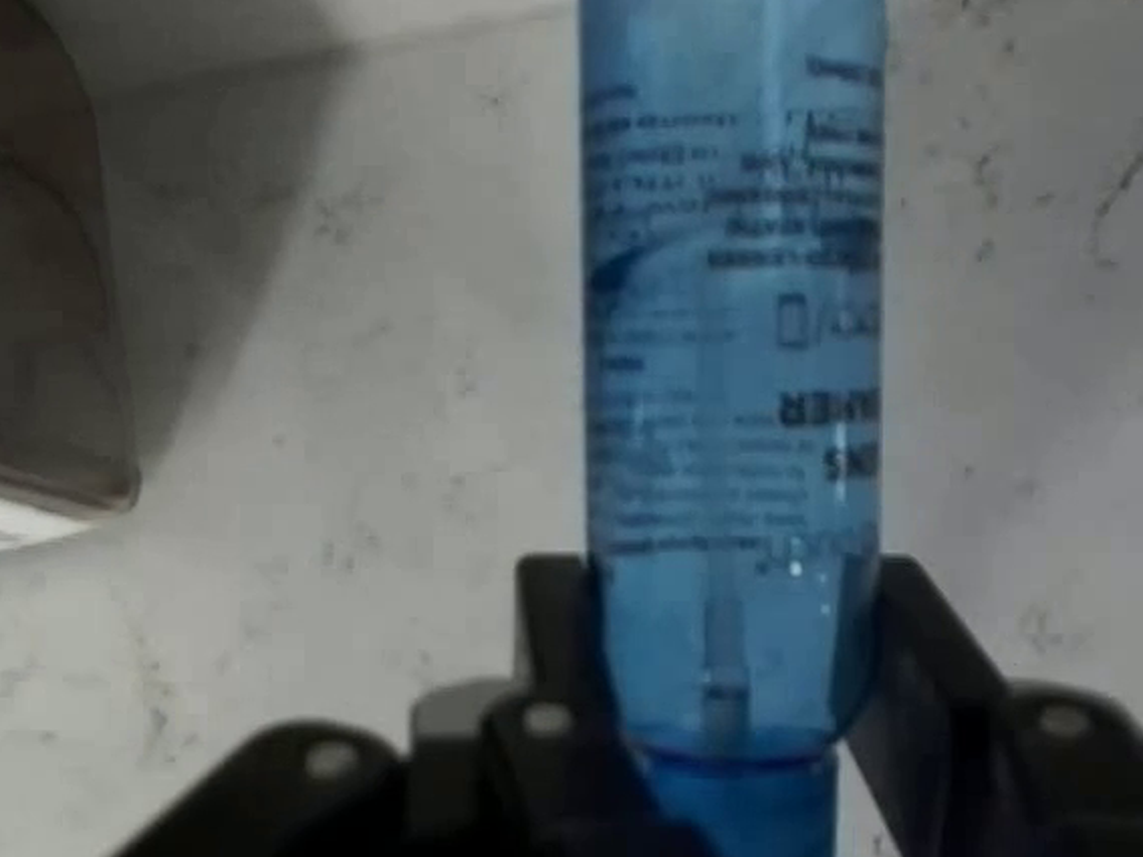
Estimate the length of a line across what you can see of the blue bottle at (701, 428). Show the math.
Real size ≈ 3.0 cm
Opposite edges: (585, 428), (879, 428)
Apparent size = 879 - 585 = 294 px
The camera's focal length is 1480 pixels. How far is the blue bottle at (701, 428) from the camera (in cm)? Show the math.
Depth = focal length · real size / apparent size = 1480 · 3.0 / 294 = 15.1 cm
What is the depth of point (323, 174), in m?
0.246
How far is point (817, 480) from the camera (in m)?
0.148
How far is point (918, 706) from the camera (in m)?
0.141
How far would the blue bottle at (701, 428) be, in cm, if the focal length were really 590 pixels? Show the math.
Depth = focal length · real size / apparent size = 590 · 3.0 / 294 = 6.0 cm
